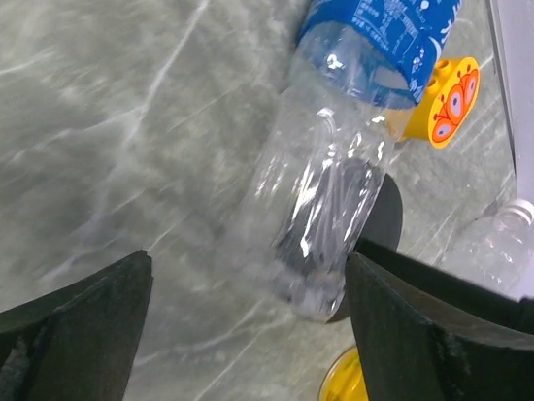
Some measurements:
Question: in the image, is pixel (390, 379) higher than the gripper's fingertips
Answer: no

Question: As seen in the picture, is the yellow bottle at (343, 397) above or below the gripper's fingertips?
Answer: below

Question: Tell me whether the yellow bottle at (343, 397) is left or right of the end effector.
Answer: right

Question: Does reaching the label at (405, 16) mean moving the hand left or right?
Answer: right

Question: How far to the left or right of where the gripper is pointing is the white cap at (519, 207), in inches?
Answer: right: 10.5 inches

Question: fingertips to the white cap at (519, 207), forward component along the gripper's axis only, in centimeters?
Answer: approx. 16.9 centimeters

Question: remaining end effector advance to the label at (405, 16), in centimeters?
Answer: approx. 8.4 centimeters

